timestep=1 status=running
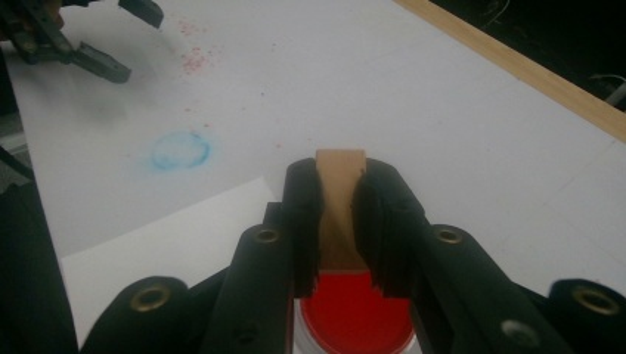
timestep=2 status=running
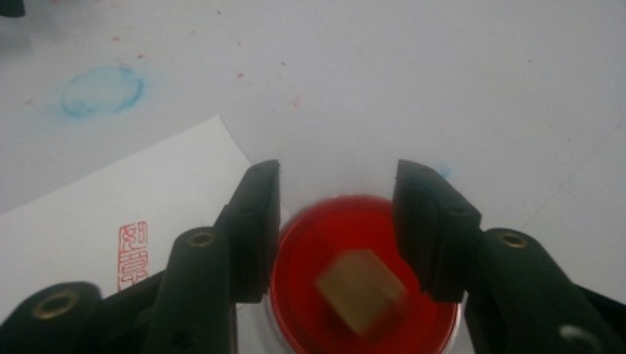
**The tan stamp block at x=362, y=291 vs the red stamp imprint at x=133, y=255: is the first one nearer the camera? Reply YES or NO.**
YES.

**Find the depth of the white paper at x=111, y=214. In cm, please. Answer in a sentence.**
Along the camera's viewing axis, the white paper at x=111, y=214 is 15.6 centimetres out.

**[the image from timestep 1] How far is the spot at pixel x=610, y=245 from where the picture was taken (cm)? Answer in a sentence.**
From where the picture was taken, the spot at pixel x=610, y=245 is about 25.7 centimetres away.

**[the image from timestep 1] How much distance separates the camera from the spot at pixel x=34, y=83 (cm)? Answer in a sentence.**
The picture puts the spot at pixel x=34, y=83 at a depth of 31.6 centimetres.

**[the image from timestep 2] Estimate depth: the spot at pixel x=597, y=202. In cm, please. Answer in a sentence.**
From where the picture was taken, the spot at pixel x=597, y=202 is about 16.7 centimetres away.

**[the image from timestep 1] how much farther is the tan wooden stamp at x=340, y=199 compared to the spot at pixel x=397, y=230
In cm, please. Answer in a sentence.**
The front-to-back separation from the spot at pixel x=397, y=230 back to the tan wooden stamp at x=340, y=199 is 2.1 centimetres.

